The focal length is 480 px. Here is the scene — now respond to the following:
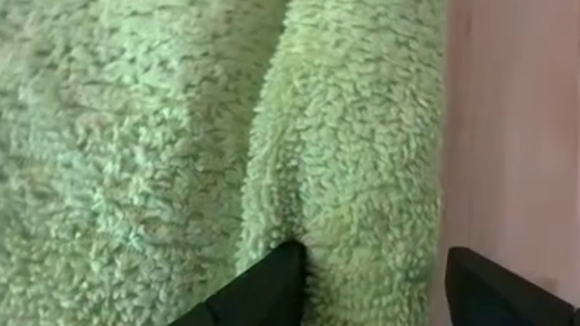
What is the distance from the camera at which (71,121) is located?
0.348 feet

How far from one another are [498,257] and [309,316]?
0.048 meters

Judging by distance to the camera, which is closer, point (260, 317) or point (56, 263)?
point (260, 317)

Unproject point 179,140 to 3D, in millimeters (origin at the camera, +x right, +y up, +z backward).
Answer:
(-24, 5, -107)

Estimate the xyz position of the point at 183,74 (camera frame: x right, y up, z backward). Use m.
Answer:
(-0.023, 0.019, -0.109)

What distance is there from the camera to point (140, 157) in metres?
0.106

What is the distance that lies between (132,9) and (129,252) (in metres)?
0.053

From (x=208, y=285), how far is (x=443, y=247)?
54mm

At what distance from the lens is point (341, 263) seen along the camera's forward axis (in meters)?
0.098

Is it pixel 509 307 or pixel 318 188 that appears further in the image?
pixel 318 188

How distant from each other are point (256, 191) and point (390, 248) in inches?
1.26

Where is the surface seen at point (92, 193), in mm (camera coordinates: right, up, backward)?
(-42, -7, -106)

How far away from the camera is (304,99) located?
0.342 feet

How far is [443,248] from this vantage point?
108 mm

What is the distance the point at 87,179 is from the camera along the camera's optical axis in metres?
0.106

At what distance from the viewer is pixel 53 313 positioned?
0.338 feet

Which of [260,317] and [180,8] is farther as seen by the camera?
[180,8]

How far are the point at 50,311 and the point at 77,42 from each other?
0.057 meters

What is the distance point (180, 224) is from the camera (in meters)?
0.107

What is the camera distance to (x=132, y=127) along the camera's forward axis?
0.351 feet
